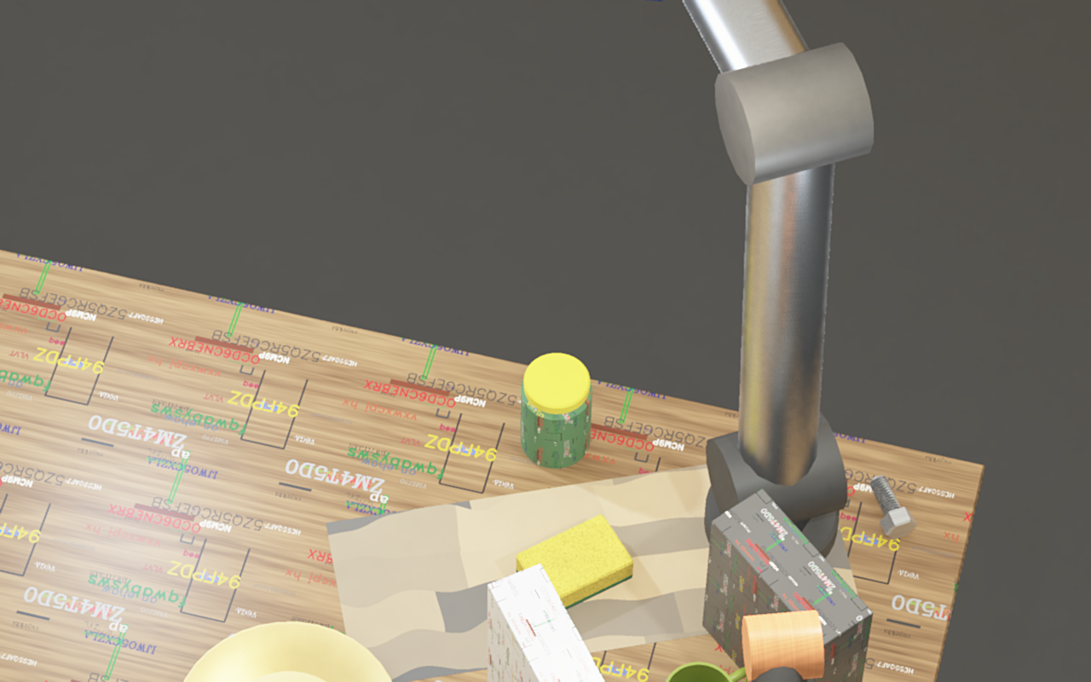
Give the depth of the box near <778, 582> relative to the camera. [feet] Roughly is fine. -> 13
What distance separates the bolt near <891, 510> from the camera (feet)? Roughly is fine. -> 14
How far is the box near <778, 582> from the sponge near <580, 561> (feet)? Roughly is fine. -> 1
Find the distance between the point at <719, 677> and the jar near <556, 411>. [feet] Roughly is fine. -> 1
